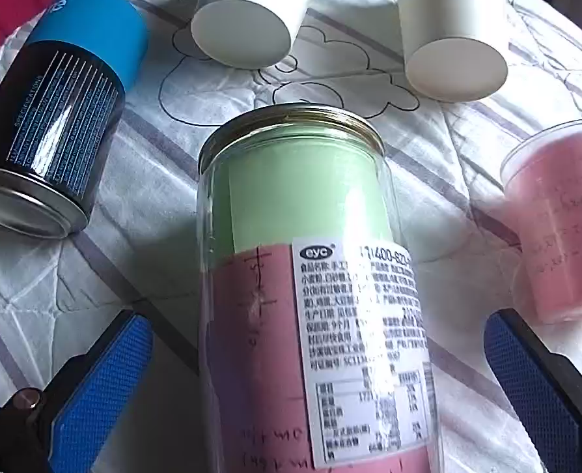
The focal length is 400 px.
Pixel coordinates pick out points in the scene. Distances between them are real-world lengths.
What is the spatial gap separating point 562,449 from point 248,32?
0.20 m

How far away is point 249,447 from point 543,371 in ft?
0.23

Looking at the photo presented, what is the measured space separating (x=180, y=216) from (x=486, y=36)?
0.510ft

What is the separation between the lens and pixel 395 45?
0.20 metres

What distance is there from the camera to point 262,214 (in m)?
0.10

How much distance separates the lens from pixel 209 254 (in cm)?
10.8

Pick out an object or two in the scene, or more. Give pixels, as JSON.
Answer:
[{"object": "tall clear jar-like cup", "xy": [318, 348]}]

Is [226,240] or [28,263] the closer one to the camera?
[226,240]

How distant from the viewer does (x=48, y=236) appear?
0.16m

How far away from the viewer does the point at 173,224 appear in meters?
0.16

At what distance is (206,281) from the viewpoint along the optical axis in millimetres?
107

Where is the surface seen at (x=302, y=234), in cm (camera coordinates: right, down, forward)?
(0.3, -0.1, 9.5)

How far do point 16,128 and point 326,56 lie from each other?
0.16 meters

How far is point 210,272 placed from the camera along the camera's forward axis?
0.346 ft

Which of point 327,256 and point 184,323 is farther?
point 184,323

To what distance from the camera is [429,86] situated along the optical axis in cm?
17.9

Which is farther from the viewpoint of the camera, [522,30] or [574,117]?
[522,30]

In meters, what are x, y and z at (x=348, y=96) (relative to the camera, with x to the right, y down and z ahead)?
(0.028, -0.069, 0.188)
